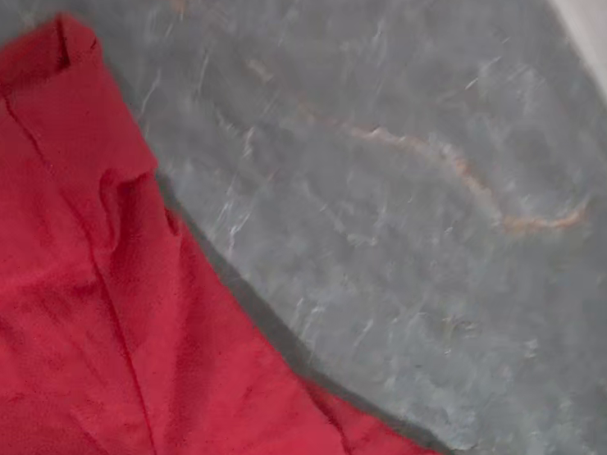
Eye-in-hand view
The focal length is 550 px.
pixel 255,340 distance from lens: 8 inches
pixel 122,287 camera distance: 7 inches
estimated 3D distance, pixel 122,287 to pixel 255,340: 2 inches
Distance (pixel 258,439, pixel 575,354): 9 inches
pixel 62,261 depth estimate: 7 inches
